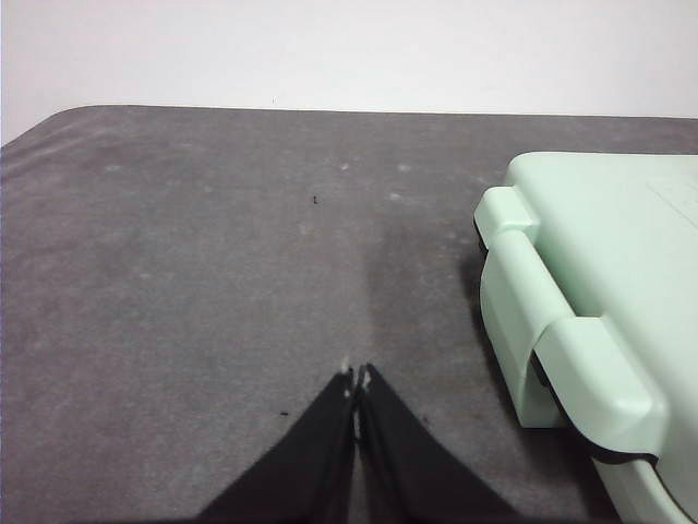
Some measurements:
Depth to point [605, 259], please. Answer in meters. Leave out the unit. 0.225
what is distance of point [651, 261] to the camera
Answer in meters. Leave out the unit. 0.222
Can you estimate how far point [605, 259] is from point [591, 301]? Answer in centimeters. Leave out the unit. 2.4
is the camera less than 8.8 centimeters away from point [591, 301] no
